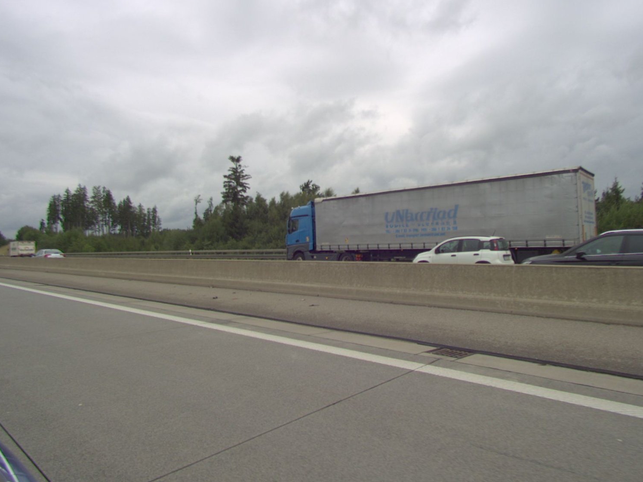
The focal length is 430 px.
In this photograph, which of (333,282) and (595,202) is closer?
(333,282)

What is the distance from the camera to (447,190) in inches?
743

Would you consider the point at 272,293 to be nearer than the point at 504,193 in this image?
Yes

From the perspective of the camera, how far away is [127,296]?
14623 mm

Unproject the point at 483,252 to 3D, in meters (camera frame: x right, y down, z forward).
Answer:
(5.48, 0.38, 14.22)

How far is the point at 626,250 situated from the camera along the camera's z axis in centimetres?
1434

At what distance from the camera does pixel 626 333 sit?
604 centimetres

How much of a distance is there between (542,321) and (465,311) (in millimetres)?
1478

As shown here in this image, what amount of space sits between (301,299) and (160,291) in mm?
6142

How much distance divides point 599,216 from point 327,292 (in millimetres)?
10644

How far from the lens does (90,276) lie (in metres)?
22.5

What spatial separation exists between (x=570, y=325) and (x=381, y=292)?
405 centimetres

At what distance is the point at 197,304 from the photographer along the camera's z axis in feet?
38.6

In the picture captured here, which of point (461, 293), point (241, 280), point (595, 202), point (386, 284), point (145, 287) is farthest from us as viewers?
point (145, 287)

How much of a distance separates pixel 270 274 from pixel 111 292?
686cm

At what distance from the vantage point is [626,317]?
6.49 m

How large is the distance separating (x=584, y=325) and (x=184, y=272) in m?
13.2

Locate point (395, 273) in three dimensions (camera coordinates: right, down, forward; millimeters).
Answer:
(1672, 706, 9615)

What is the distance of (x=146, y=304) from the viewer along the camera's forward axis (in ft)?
40.1

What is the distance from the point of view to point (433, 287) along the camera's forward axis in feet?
29.1

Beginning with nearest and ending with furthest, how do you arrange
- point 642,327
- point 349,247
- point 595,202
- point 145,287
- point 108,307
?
point 642,327
point 108,307
point 595,202
point 145,287
point 349,247

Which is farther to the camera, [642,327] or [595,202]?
[595,202]

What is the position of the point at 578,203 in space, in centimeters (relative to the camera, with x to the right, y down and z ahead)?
(942, -134, 1529)
